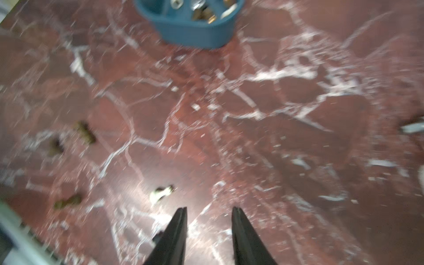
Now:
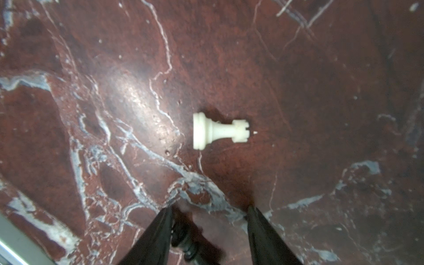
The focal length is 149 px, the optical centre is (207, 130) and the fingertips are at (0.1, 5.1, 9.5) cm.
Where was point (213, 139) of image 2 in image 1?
[159, 197]
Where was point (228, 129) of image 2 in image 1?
[163, 192]
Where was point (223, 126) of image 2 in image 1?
[161, 192]
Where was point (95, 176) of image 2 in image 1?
[122, 235]
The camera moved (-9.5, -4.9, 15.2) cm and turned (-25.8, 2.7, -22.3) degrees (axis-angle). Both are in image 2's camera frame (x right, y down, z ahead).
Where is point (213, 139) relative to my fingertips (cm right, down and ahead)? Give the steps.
Same point in image 1: (159, 197)
Lens distortion: small
Without the rotation = (159, 197) rotated by (25.8, -2.7, 22.3) degrees = (146, 105)
Parallax in x = 146 - 213 = -67 px
Pixels from centre = 146 - 207 = -61 px
Depth = (focal length × move right - pixels from centre × move ahead) / parallax = (149 × (-9.5) - (-61) × 15.2) / (-67) = (-1415.5 - (-927.2)) / (-67) = -488.3 / (-67) = 7.3 cm
Right of the camera = (x - centre x) × depth / focal length = (213 - 207) × 7.3 / 149 = 0.3 cm
Down from the camera = (y - centre y) × depth / focal length = (139 - 130) × 7.3 / 149 = 0.4 cm
Offset = (right, down, depth) - fingertips = (0.3, 0.4, 7.3) - (0.1, 5.1, 9.5) = (0.2, -4.7, -2.2) cm
Between the fingers? no
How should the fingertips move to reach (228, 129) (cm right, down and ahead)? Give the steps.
Same point in image 1: (163, 192)
Lens distortion: small
Without the rotation = (163, 192) rotated by (25.8, -2.7, 22.3) degrees = (151, 102)
Parallax in x = 151 - 228 = -77 px
Pixels from centre = 151 - 207 = -56 px
Depth = (focal length × move right - pixels from centre × move ahead) / parallax = (149 × (-9.5) - (-56) × 15.2) / (-77) = (-1415.5 - (-851.2)) / (-77) = -564.3 / (-77) = 7.3 cm
Right of the camera = (x - centre x) × depth / focal length = (228 - 207) × 7.3 / 149 = 1.0 cm
Down from the camera = (y - centre y) × depth / focal length = (129 - 130) × 7.3 / 149 = 0.0 cm
Offset = (right, down, depth) - fingertips = (1.0, 0.0, 7.3) - (0.1, 5.1, 9.5) = (0.9, -5.1, -2.2) cm
Between the fingers? no
